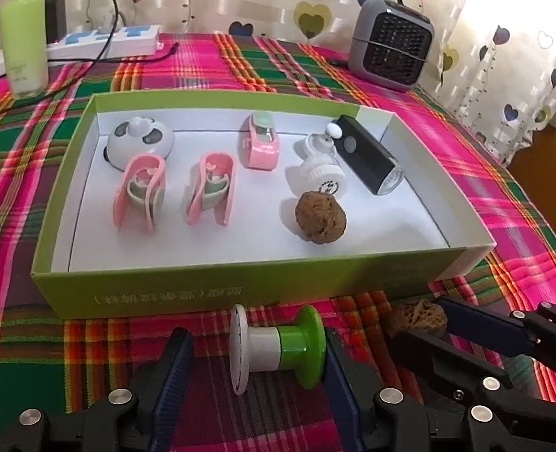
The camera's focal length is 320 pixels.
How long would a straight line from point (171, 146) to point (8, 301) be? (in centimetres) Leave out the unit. 12.8
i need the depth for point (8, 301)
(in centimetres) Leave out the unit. 10.6
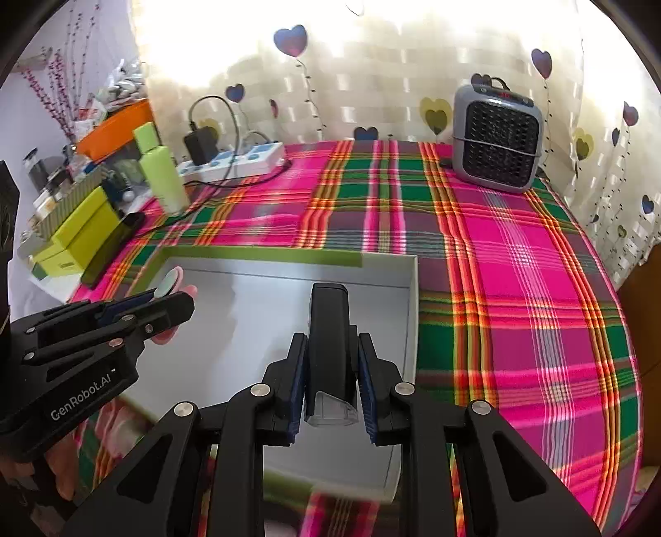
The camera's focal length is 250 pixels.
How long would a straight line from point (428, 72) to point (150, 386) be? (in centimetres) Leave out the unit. 56.0
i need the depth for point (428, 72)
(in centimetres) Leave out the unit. 30.3
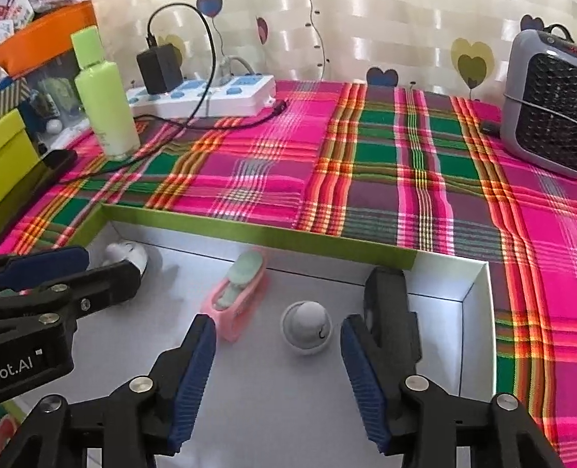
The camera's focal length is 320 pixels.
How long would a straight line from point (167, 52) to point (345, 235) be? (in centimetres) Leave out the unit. 34.0
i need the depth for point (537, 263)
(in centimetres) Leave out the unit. 16.5
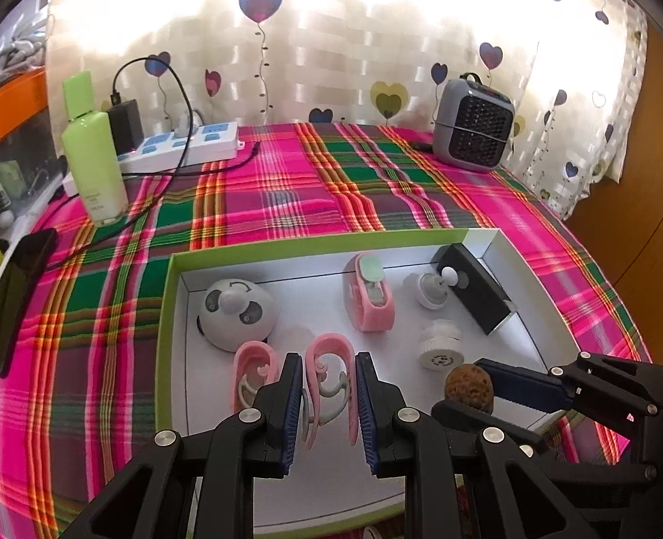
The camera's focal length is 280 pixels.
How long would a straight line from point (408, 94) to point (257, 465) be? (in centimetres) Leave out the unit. 54.8
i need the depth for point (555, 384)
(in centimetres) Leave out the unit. 9.0
